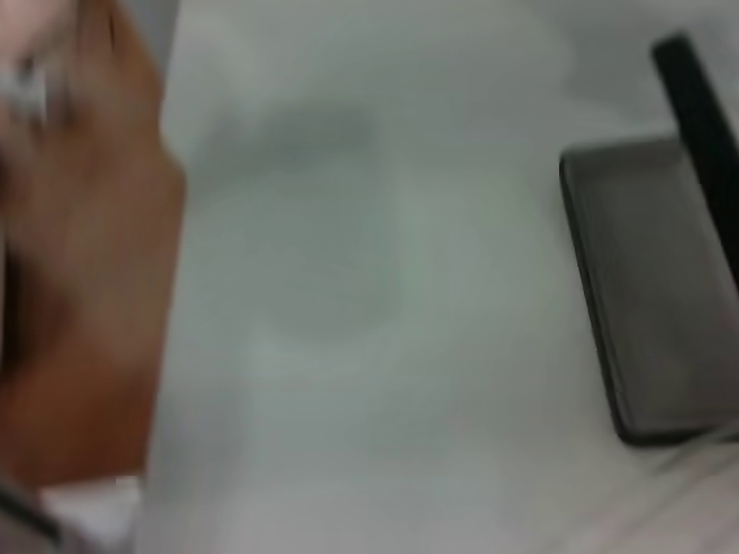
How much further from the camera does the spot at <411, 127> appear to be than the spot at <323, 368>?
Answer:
9.0 cm
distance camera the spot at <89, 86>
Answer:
163.1 cm
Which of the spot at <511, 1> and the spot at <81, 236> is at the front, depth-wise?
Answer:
The spot at <511, 1>
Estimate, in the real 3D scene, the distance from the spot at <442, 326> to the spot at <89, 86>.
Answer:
144.9 cm
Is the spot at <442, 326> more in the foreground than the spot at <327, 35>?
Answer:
Yes
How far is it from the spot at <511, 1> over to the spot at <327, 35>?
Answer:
12.3 cm
